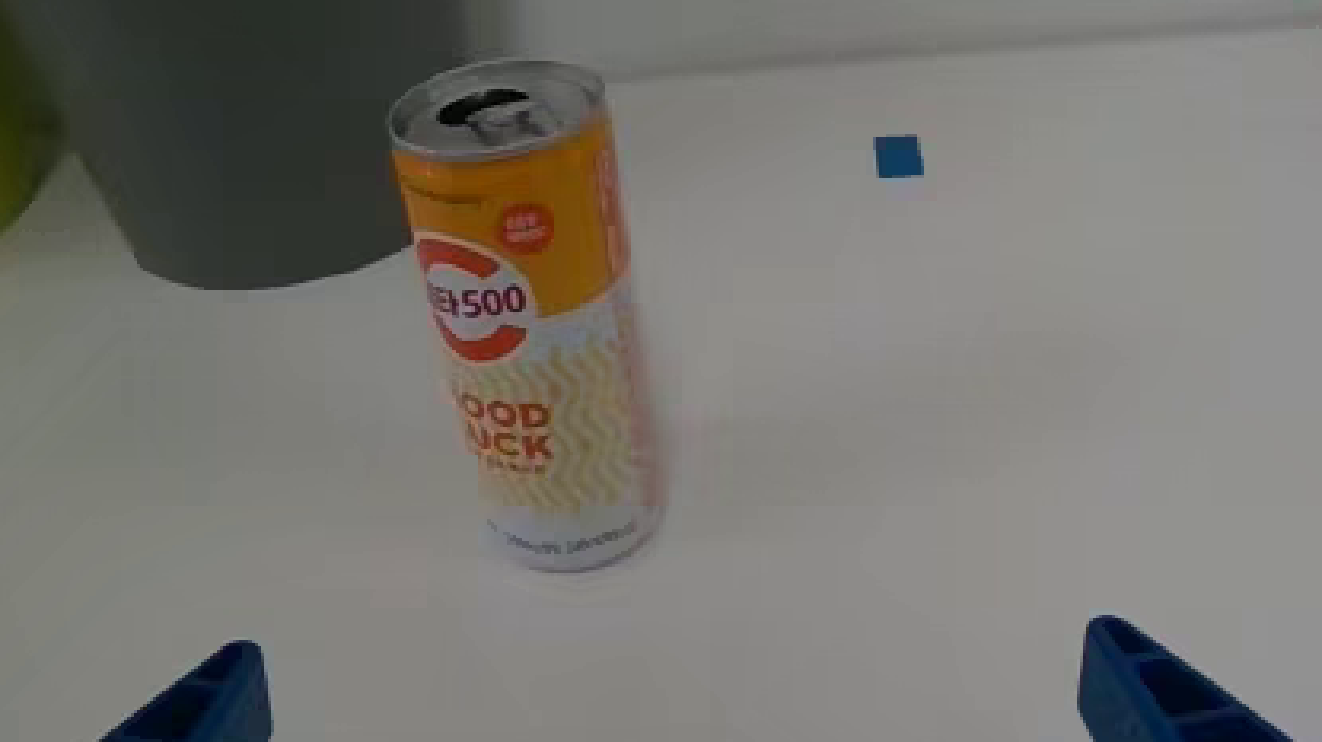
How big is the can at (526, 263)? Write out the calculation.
Physical span ≈ 13.7 cm
Endpoints: (486, 61), (587, 567)
Apparent span = sqrt((587 - 486)^2 + (567 - 61)^2) = 516 px
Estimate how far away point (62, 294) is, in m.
0.506
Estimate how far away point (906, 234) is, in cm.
47.8
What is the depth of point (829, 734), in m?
0.293
